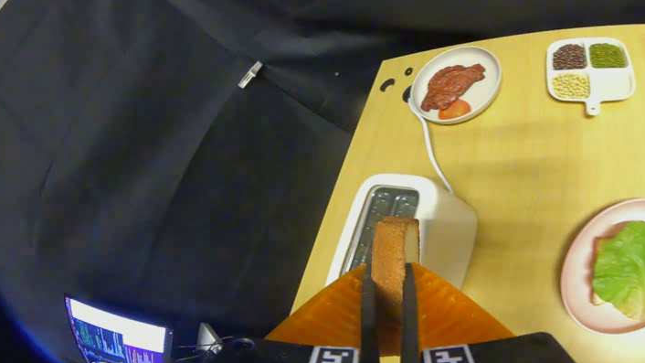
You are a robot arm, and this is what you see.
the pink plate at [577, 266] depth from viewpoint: 26.0 cm
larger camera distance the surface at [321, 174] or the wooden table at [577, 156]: The surface at [321, 174]
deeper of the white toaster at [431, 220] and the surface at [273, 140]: The surface at [273, 140]
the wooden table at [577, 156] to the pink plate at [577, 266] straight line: 19.0 cm
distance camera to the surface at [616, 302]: 19.6 cm
